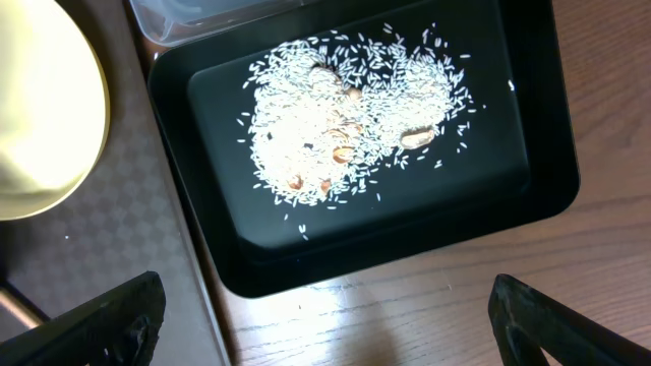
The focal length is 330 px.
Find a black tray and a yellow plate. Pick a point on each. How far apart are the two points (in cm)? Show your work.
Black tray: at (505, 184), depth ≈ 27.3 cm
Yellow plate: at (53, 82), depth ≈ 25.5 cm
Offset in the image plane ≈ 37.0 cm
Depth offset = 27.3 - 25.5 = 1.8 cm
Total distance = √(offset in the image plane² + depth offset²) = √(37.0² + 1.8²) = 37.0 cm
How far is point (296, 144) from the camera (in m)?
0.264
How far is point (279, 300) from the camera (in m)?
0.294
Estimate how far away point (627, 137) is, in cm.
26.7
